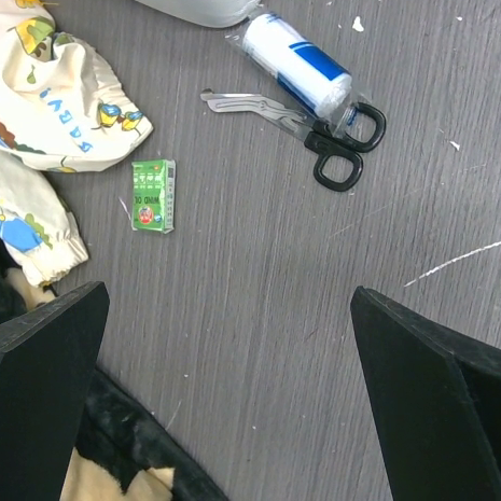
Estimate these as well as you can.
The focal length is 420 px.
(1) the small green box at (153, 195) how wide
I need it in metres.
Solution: 0.035 m
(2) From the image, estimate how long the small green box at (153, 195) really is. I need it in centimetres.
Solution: 5.8 cm
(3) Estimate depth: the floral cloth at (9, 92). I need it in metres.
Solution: 0.334 m
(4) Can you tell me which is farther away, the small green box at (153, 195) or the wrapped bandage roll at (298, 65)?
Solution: the small green box
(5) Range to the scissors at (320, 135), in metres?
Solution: 0.304 m
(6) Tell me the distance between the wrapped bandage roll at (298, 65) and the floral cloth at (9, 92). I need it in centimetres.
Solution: 22.9 cm
